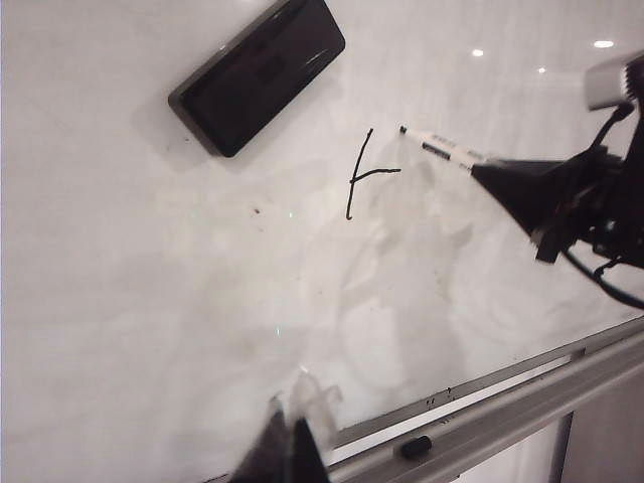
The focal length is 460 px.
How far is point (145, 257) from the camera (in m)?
0.31
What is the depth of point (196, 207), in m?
0.32
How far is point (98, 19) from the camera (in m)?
0.26
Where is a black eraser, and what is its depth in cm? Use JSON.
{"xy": [257, 74], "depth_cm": 29.4}
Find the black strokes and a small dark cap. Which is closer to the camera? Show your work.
Black strokes: at (353, 180), depth ≈ 39.3 cm
Small dark cap: at (416, 447), depth ≈ 49.5 cm
Compare the depths: 39.3 < 49.5
Closer to the camera: black strokes
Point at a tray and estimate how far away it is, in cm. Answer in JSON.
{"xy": [502, 408], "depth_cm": 59.7}
